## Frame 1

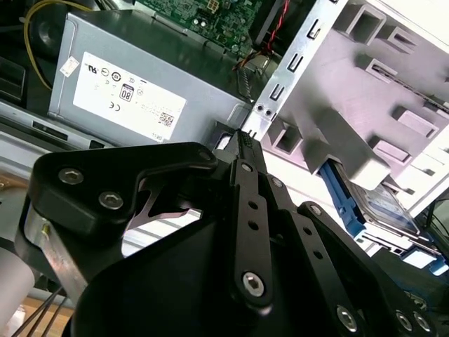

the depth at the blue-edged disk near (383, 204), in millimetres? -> Approx. 316 millimetres.
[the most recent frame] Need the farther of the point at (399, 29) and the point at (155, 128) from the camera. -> The point at (399, 29).
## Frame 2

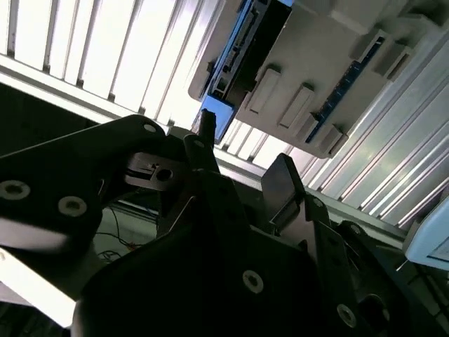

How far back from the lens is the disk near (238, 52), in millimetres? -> Approx. 173 millimetres.
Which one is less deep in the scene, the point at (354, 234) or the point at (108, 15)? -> The point at (354, 234).
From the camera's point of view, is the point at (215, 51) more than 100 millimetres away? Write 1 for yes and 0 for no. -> 1
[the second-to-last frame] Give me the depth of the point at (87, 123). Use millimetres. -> Approx. 218 millimetres.
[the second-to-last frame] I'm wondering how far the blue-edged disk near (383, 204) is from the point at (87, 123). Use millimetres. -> Approx. 316 millimetres.
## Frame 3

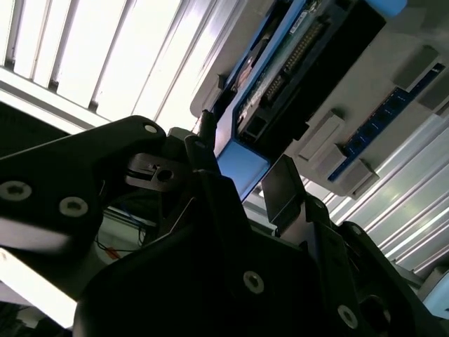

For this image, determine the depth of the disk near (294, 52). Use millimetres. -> Approx. 107 millimetres.
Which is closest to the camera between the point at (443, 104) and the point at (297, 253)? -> The point at (297, 253).
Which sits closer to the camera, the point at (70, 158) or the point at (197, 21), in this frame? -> The point at (70, 158).
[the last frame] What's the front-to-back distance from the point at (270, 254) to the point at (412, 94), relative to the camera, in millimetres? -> Approx. 151 millimetres.
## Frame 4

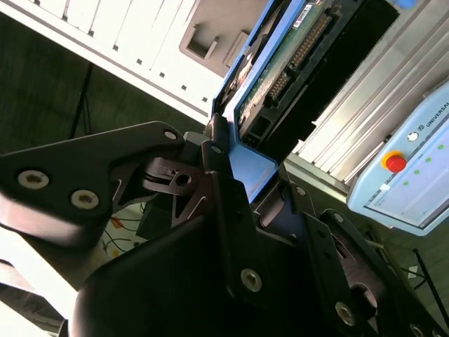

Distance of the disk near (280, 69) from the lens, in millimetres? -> Approx. 124 millimetres.
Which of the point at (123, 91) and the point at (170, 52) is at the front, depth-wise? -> The point at (170, 52).
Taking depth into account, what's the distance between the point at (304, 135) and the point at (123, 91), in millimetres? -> Approx. 1294 millimetres.
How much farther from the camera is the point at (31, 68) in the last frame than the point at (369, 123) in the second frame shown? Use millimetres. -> 867 millimetres.
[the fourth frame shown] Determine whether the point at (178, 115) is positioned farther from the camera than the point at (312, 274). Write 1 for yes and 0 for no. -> 1
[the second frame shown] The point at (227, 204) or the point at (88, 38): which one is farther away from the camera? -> The point at (88, 38).
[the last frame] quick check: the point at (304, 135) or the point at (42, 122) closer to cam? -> The point at (304, 135).
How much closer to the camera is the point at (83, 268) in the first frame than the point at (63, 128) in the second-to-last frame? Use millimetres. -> 221 millimetres.
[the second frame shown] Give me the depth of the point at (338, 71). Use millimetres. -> Approx. 317 millimetres.
